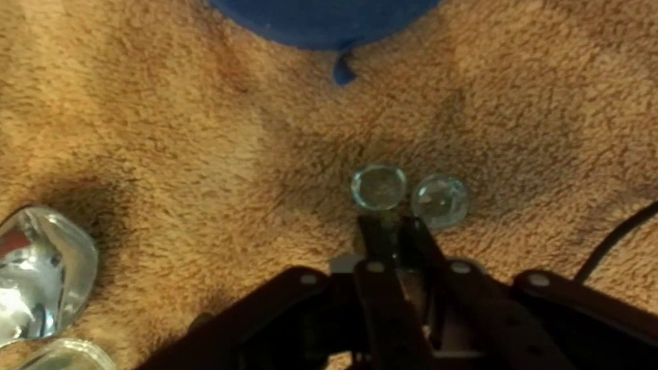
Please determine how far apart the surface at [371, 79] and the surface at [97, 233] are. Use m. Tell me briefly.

The Euclidean distance from the surface at [371, 79] to the surface at [97, 233] measures 0.111 m.

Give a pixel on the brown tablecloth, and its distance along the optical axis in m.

[146, 94], 0.159 m

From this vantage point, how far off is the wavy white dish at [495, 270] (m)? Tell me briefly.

I don't see any wavy white dish in this image.

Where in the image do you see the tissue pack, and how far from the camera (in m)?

This image doesn't seem to have a tissue pack in it.

